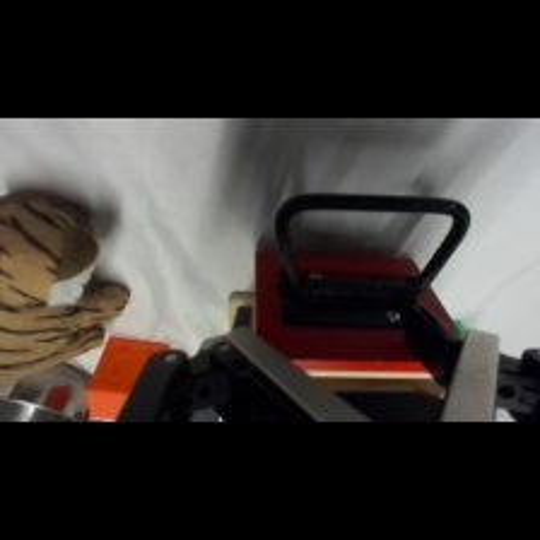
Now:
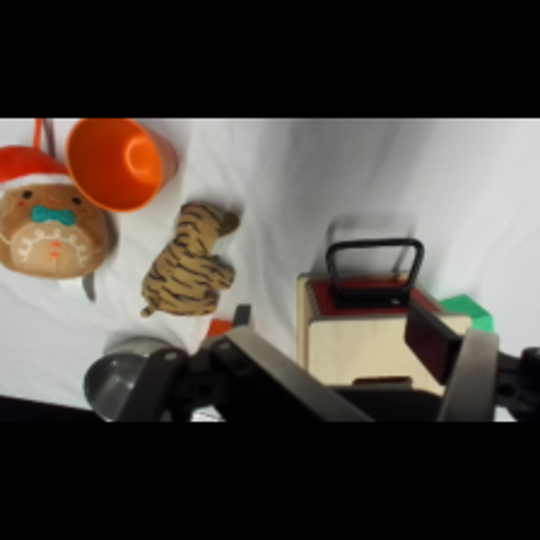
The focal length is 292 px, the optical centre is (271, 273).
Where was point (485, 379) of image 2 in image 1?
on the gripper
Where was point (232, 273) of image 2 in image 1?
[124, 292]
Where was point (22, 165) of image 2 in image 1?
out of view
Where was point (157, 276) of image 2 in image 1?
out of view
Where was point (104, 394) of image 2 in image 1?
out of view
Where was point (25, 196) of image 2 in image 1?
out of view
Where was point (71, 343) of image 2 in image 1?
out of view
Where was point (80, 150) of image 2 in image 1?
out of view
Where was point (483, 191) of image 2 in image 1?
out of view
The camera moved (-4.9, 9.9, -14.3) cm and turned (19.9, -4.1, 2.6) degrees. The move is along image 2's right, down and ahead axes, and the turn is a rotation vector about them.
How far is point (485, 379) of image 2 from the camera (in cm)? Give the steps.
In image 1: it moves with the camera, so can't triangulate
Estimated depth ≈ 8.2 cm
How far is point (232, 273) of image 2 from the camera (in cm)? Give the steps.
In image 1: (124, 292)
Lens distortion: small
With the camera's turn undone = (124, 292) rotated by (-19.9, 4.1, -2.6) degrees = (141, 405)
Parallax in y = 405 − 273 = 132 px
Pixels from centre = 405 − 273 = 132 px
Depth = (focal length × move down − pixels from centre × move ahead) ÷ parallax = (292 × 9.9 − 132 × (-14.3)) ÷ 132 = (2890.8 − (-1887.6)) ÷ 132 = 4778.4 ÷ 132 = 36.2 cm
